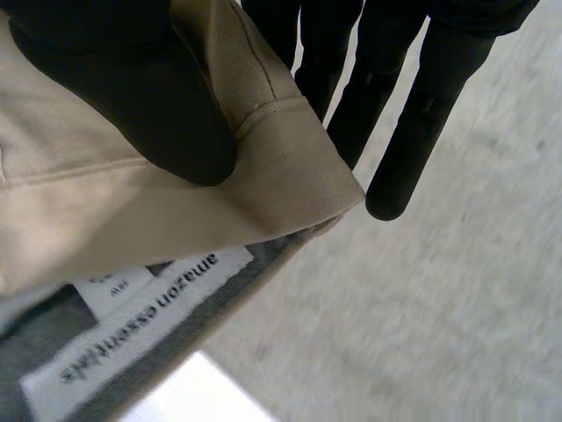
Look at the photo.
Which has more distance from the camera: the spot at pixel (255, 398) or the spot at pixel (535, 254)? spot at pixel (255, 398)
how far is it the spot at pixel (360, 315) to the spot at pixel (360, 404)
Give it in millimetres. 140
Find the distance between the spot at pixel (271, 314) and the spot at pixel (286, 386). Give it in millimetres. 121
